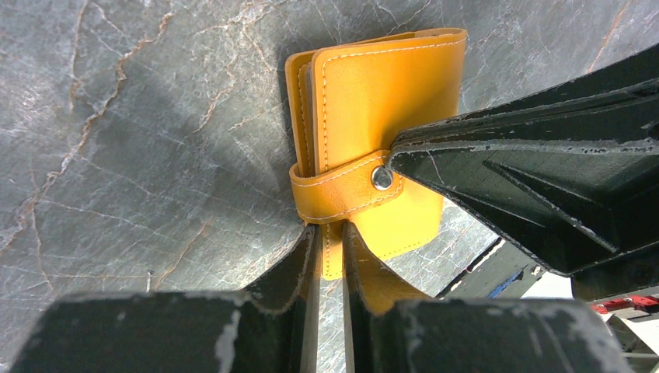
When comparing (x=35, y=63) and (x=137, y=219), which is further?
(x=137, y=219)

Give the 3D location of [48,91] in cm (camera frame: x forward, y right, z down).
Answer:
(8.7, -7.5, -2.5)

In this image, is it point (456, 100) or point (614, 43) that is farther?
point (614, 43)

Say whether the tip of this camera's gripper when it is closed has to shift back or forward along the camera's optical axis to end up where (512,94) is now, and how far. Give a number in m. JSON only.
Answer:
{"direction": "forward", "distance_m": 0.042}

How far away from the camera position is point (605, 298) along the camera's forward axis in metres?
0.111

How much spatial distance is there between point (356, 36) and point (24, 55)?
3.86 inches

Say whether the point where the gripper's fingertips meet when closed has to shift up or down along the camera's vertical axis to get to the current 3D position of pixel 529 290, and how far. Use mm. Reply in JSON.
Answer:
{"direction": "down", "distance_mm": 88}

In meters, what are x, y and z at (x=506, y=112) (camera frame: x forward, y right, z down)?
(0.109, 0.056, -0.025)

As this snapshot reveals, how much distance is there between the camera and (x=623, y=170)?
98 mm

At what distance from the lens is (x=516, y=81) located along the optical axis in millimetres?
187

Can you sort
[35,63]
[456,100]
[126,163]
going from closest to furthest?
1. [35,63]
2. [126,163]
3. [456,100]

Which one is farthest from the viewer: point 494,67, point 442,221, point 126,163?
point 442,221

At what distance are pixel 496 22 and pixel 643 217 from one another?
0.107 meters

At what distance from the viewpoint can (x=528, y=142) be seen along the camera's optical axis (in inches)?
3.86

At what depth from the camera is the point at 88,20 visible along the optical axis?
85 millimetres

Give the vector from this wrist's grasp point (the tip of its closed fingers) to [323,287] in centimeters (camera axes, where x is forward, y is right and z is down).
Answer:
(3.1, -0.4, 3.5)

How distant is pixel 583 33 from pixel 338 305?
0.218 meters

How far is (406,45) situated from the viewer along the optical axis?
0.375 feet

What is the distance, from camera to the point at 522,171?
4.40 inches

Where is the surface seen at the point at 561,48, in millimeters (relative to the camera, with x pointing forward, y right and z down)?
(196, 134, -82)

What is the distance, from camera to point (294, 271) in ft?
0.294

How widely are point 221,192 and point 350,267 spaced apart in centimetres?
6.1

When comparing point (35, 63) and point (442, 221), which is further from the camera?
point (442, 221)

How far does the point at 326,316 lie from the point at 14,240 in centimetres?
14.3

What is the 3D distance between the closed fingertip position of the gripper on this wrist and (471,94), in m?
0.101

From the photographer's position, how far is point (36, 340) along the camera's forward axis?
0.032 meters
